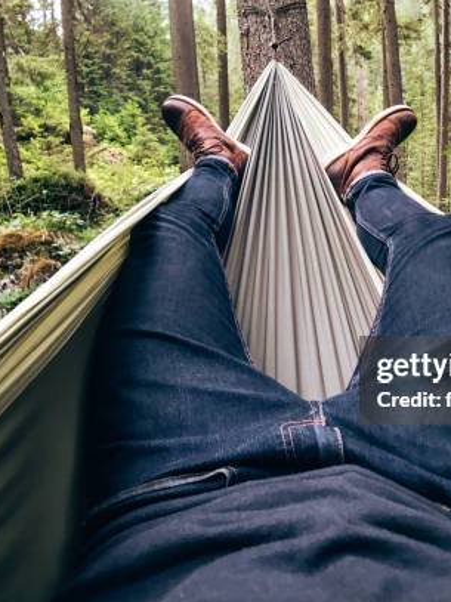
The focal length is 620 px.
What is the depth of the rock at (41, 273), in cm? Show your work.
Edges: (21, 288), (53, 259)
Real span ≈ 27.1 cm
Apparent span = √((53 - 21)² + (288 - 259)²) = 43 px
Depth = focal length × real span / apparent span = 620 × 27.1 / 43 = 390.7 cm
